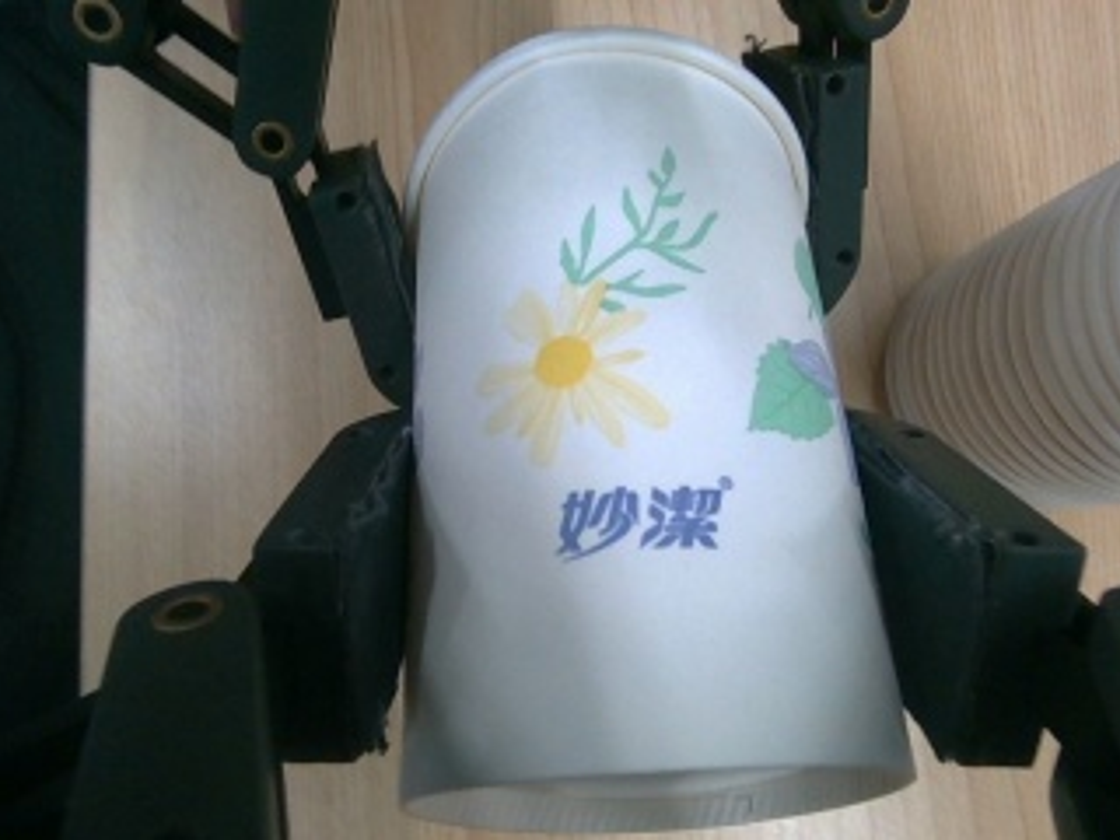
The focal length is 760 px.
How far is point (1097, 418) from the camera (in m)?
0.142
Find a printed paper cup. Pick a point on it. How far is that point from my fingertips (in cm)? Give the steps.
Where the fingertips would meet: pixel (618, 463), depth ≈ 11.2 cm
Printed paper cup: pixel (642, 488), depth ≈ 6.8 cm
Forward = object depth - fingertip depth = 6.8 - 11.2 = -4.4 cm
Right of the fingertips ≈ -0.1 cm
Down from the fingertips ≈ 0.0 cm
Straight-line distance = √(forward² + right² + down²) = √((-4.4)² + (-0.1)² + 0.0²) = 4.4 cm
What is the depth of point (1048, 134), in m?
0.226
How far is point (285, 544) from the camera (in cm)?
6.5
